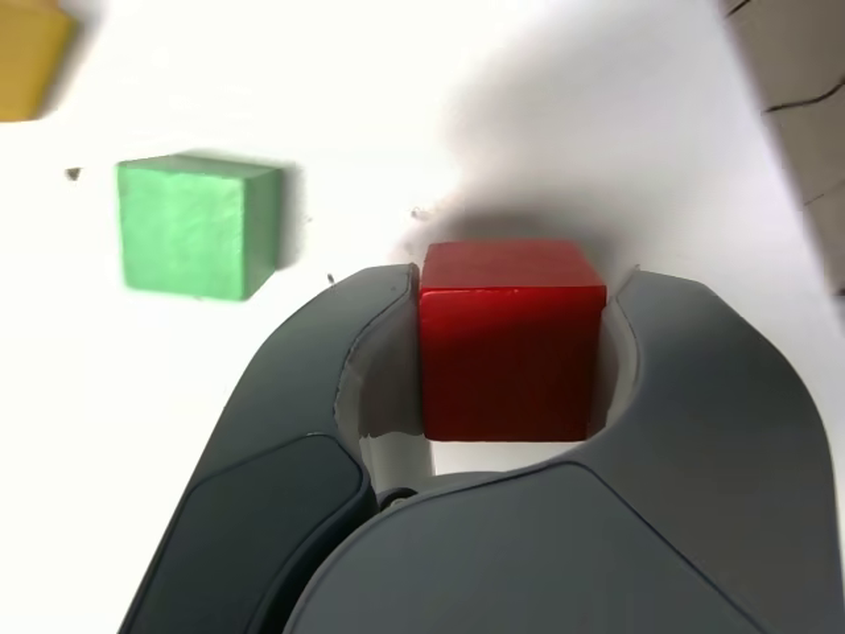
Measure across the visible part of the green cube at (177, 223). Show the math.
Real span ≈ 5.1 cm
Endpoints: (120, 218), (278, 234)
Span in pixels = √((278 - 120)² + (234 - 218)²) = 159 px
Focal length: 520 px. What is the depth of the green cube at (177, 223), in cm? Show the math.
Distance from the camera = focal length × real span / span in pixels = 520 × 5.1 / 159 = 16.7 cm
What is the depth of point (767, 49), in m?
0.172
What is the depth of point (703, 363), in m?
0.078
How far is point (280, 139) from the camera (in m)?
0.182
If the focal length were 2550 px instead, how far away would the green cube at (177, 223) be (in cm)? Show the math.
Distance from the camera = focal length × real span / span in pixels = 2550 × 5.1 / 159 = 81.8 cm
